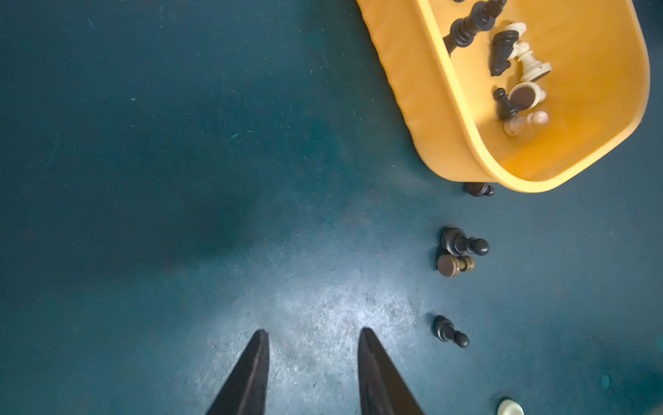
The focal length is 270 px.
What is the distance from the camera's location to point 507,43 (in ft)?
0.730

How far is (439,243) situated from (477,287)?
49 millimetres

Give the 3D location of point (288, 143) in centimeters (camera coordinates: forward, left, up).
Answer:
(17.9, 3.0, 4.0)

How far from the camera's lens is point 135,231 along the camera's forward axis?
0.486 feet

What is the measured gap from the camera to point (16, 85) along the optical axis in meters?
0.130

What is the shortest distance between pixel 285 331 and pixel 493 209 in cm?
18.9

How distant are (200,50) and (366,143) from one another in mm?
123

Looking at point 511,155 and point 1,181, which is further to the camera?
point 511,155

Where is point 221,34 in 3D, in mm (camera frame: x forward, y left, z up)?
(165, 70, 104)

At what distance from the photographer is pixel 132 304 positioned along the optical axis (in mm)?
148

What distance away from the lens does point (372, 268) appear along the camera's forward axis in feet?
0.650

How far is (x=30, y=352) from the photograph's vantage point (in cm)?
13.2

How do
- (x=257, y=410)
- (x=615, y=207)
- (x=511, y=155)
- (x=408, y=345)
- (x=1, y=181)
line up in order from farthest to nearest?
(x=615, y=207), (x=511, y=155), (x=408, y=345), (x=1, y=181), (x=257, y=410)

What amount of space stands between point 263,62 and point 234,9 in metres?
0.036

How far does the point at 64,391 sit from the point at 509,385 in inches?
12.09

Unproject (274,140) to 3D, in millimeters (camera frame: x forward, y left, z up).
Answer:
(176, 38, 42)

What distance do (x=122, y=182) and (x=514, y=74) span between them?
1.004ft

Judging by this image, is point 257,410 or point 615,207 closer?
point 257,410

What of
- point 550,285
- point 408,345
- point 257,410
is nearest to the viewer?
point 257,410

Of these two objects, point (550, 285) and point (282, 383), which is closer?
point (282, 383)

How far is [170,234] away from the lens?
154mm

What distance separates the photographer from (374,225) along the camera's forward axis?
0.199 meters

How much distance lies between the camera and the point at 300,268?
0.593 feet
